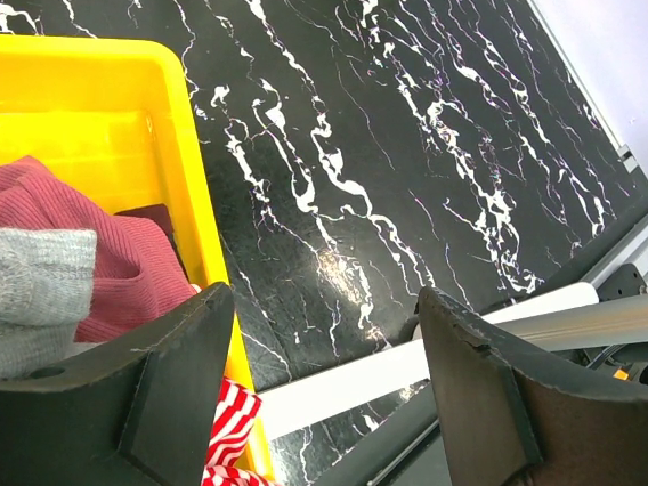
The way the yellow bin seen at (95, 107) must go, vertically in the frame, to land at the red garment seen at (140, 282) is down.
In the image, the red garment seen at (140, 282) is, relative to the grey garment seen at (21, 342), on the right.
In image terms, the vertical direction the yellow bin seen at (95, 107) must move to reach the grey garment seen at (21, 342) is down.
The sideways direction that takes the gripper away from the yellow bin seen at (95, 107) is right.
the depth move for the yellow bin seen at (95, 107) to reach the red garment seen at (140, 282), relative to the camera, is closer
